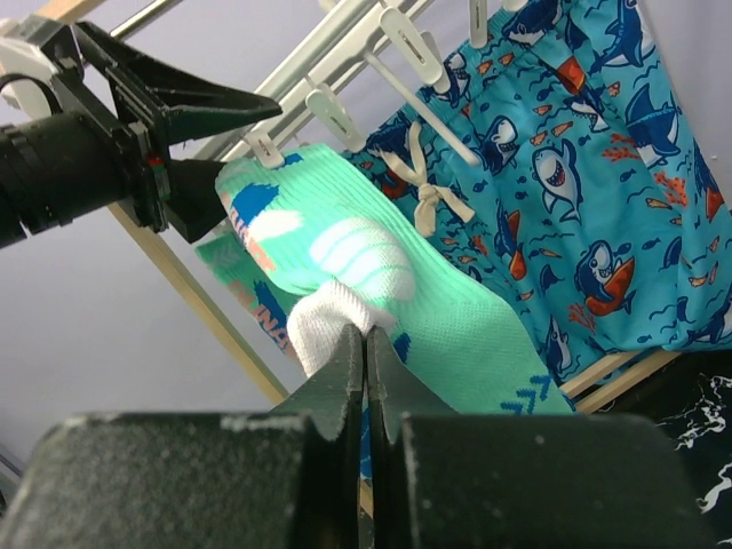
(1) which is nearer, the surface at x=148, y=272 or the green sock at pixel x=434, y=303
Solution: the green sock at pixel x=434, y=303
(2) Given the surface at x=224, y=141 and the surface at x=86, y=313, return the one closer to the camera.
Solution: the surface at x=224, y=141
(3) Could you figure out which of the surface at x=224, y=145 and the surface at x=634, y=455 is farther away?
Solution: the surface at x=224, y=145
